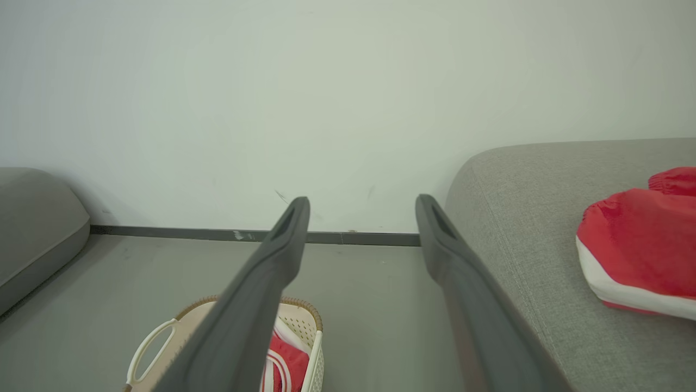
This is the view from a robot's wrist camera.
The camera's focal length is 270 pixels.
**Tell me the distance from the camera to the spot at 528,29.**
Around 427 millimeters.

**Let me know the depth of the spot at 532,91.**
Around 474 millimeters.

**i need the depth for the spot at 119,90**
Around 622 millimeters.

